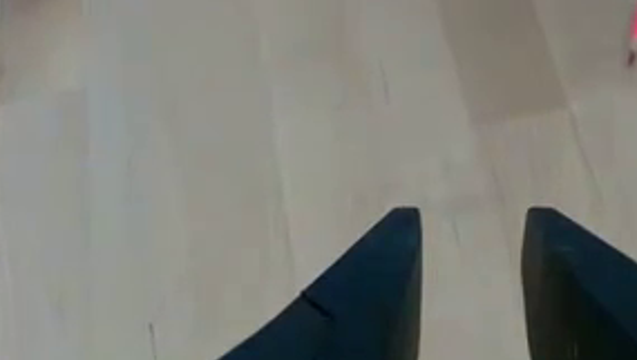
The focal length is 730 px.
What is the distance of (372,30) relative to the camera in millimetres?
370

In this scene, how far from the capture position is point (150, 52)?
391mm

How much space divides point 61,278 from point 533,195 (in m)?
0.22

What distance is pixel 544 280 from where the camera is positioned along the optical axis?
88 mm

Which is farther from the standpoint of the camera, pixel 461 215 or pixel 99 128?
pixel 99 128

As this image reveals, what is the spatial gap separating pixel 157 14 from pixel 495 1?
0.594 ft

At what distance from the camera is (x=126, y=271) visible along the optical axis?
13.80 inches

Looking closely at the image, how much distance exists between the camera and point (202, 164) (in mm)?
362

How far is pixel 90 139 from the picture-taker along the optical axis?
379 mm

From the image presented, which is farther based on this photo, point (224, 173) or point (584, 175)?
point (224, 173)

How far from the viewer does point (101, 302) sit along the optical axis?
13.67 inches

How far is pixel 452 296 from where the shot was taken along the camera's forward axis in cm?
31.5

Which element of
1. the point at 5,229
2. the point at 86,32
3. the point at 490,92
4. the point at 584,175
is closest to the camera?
the point at 584,175

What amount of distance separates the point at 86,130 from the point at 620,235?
26.4 cm

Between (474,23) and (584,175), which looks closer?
(584,175)

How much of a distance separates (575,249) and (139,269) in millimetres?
288

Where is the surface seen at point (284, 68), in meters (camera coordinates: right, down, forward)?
(-0.016, -0.057, 0.372)

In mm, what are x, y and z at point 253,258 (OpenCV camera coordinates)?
(-28, 35, 340)

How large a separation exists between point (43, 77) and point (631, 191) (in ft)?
0.99

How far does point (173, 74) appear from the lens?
1.258ft

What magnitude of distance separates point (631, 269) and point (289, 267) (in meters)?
0.26

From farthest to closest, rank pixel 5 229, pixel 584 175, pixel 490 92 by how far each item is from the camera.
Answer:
1. pixel 5 229
2. pixel 490 92
3. pixel 584 175

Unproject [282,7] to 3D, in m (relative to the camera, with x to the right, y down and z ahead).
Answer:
(-0.018, -0.092, 0.384)
